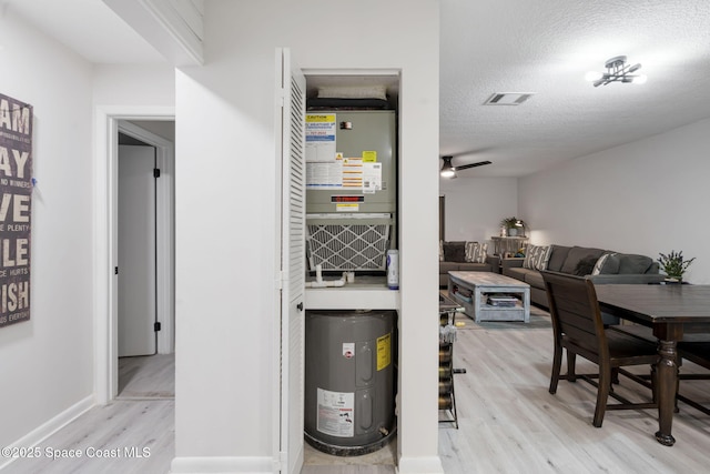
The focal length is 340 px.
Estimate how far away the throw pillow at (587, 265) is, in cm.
483.6
